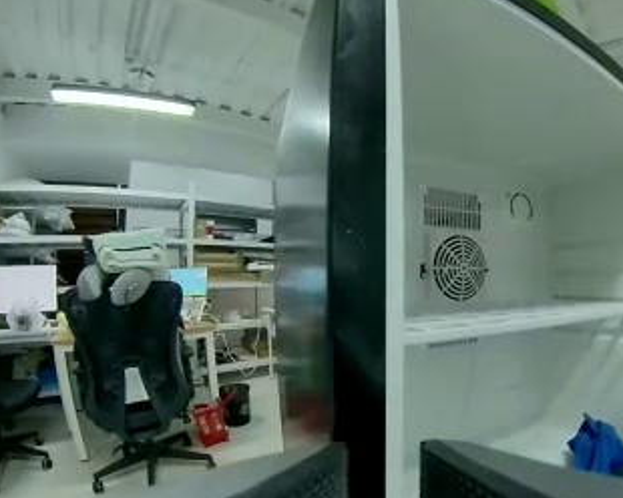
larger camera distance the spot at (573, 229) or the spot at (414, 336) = the spot at (573, 229)
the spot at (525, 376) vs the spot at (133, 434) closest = the spot at (525, 376)
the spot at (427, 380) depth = 12.9 inches
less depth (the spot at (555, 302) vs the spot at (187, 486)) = the spot at (187, 486)
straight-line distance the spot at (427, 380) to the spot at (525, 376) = 7.1 inches
